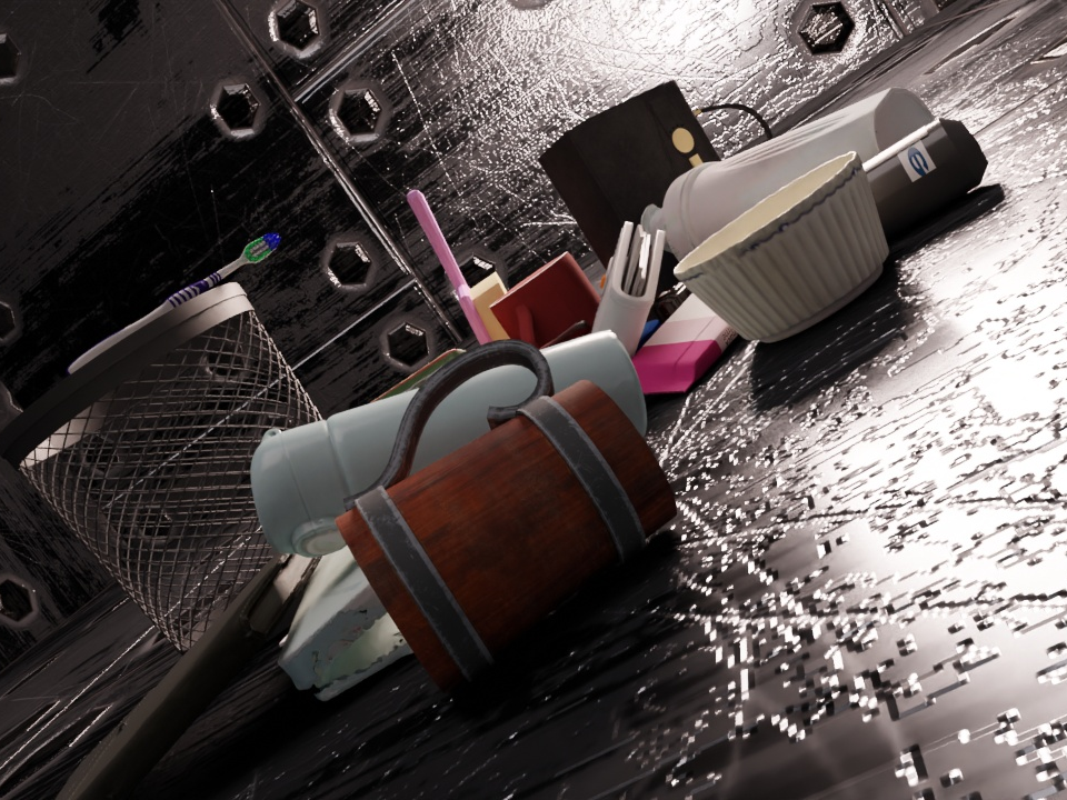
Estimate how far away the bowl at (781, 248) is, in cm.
56.7
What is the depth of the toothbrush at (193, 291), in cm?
75.7
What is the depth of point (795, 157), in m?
0.708
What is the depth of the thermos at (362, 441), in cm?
54.2
